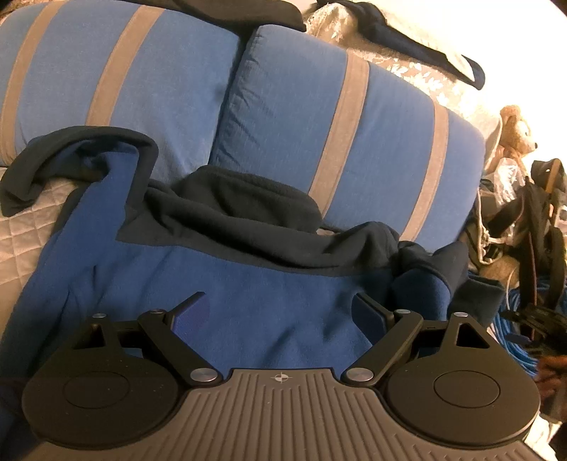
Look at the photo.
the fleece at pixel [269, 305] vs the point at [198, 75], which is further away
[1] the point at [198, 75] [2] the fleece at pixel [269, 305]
[1]
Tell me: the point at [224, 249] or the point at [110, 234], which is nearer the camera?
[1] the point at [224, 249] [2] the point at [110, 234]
[2]
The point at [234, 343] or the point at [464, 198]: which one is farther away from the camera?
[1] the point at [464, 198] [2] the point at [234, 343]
[1]
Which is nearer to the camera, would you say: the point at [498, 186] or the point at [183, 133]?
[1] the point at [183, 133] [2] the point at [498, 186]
[1]
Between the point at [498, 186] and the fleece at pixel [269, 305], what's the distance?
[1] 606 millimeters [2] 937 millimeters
[1]
